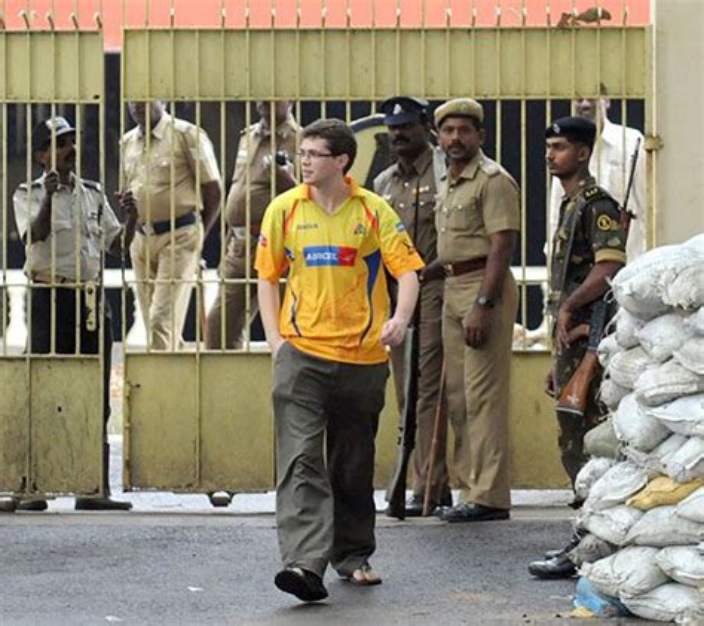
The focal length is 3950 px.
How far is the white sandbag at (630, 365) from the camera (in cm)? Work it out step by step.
Edges: (642, 349), (613, 382)
Actual span ~ 16.2 cm
Span in the image = sqrt((642 - 613)**2 + (382 - 349)**2) = 44 px
Depth = focal length * actual span / span in the image = 3950 * 16.2 / 44 = 1454.3 cm
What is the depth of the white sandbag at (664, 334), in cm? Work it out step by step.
Edges: (648, 355), (686, 317)
Actual span ~ 19.3 cm
Span in the image = sqrt((686 - 648)**2 + (355 - 317)**2) = 54 px
Depth = focal length * actual span / span in the image = 3950 * 19.3 / 54 = 1411.8 cm
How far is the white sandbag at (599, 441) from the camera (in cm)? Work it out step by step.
Edges: (609, 418), (609, 458)
Actual span ~ 15.2 cm
Span in the image = 458 - 418 = 40 px
Depth = focal length * actual span / span in the image = 3950 * 15.2 / 40 = 1501.0 cm
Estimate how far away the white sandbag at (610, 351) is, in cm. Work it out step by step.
Edges: (614, 333), (603, 367)
Actual span ~ 13.8 cm
Span in the image = sqrt((614 - 603)**2 + (367 - 333)**2) = 36 px
Depth = focal length * actual span / span in the image = 3950 * 13.8 / 36 = 1514.2 cm
